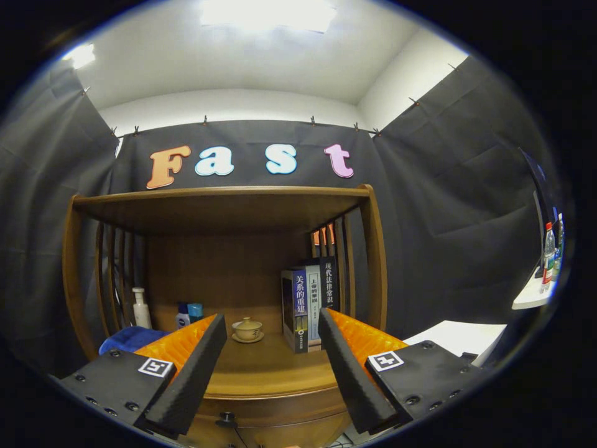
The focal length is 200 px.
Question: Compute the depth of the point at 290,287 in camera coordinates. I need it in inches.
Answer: ~17.9 in

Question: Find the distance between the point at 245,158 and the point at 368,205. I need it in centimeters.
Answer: ~98.6 cm

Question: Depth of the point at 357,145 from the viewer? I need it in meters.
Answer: ~1.464 m

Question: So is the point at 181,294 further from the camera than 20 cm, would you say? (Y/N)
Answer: Y

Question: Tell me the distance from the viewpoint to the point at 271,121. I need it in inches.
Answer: ~51.0 in

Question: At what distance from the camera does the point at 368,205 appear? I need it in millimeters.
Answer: ~354 mm

